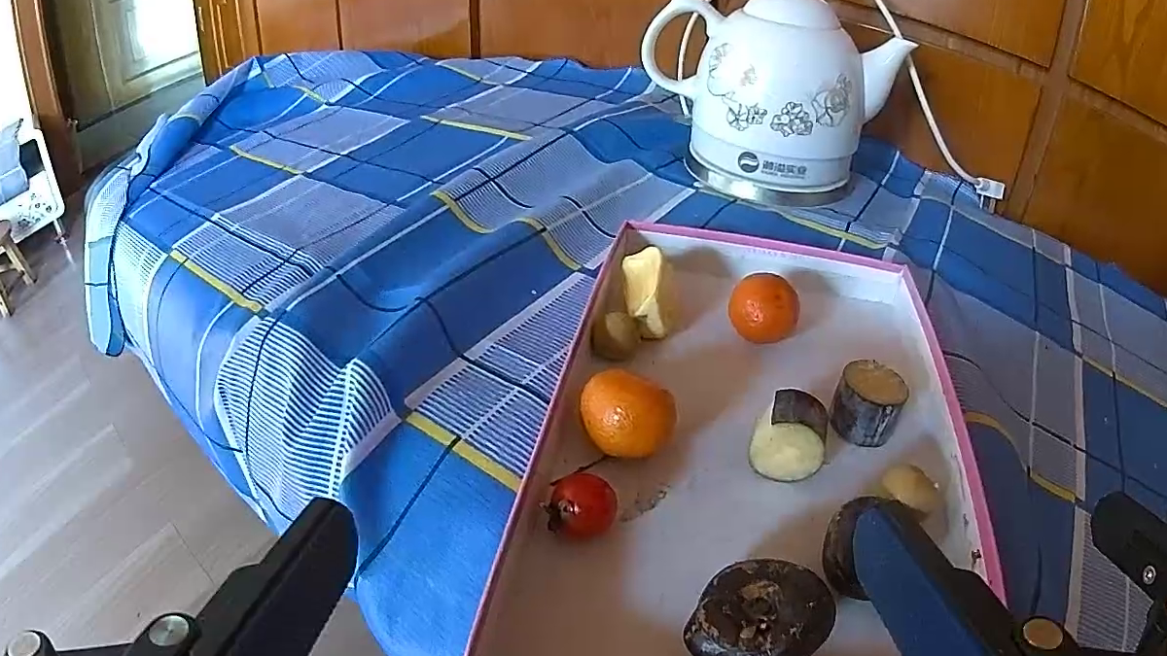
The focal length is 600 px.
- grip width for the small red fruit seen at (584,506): 0.027 meters.
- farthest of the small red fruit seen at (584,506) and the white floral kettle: The white floral kettle.
